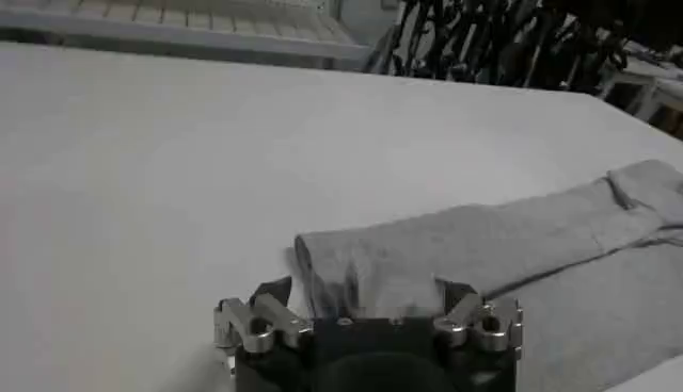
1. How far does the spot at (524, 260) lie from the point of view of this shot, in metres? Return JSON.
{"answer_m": 0.314}
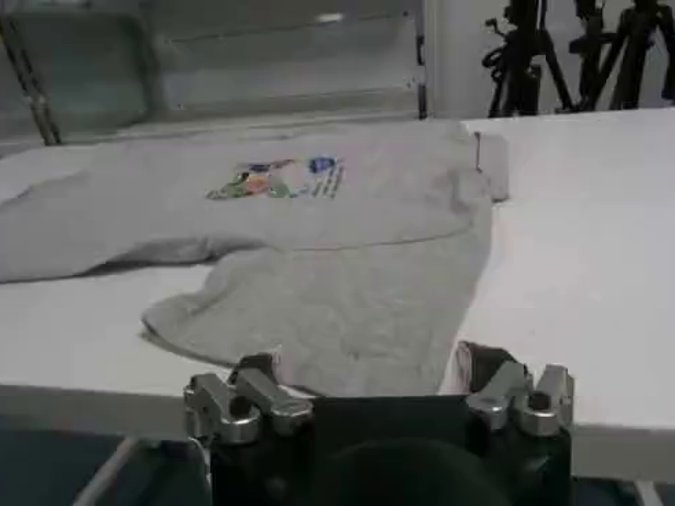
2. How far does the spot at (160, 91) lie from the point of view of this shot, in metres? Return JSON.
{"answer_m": 1.552}
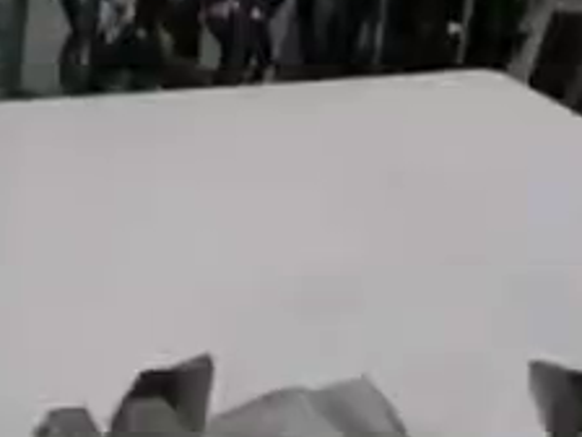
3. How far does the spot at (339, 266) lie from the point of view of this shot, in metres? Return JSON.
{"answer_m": 0.500}
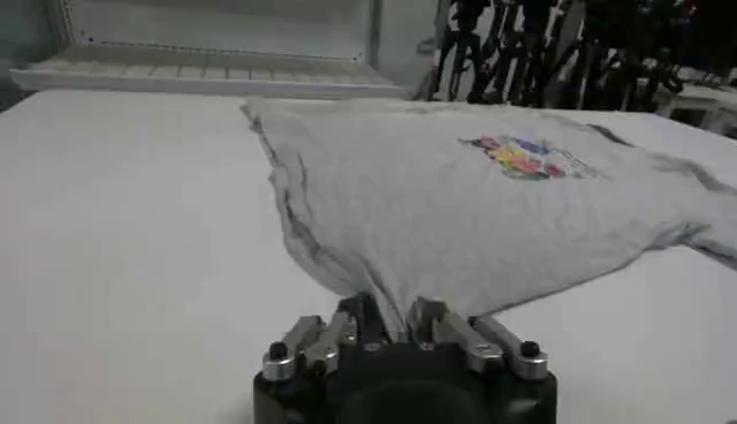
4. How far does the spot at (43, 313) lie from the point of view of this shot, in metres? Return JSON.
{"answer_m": 0.195}
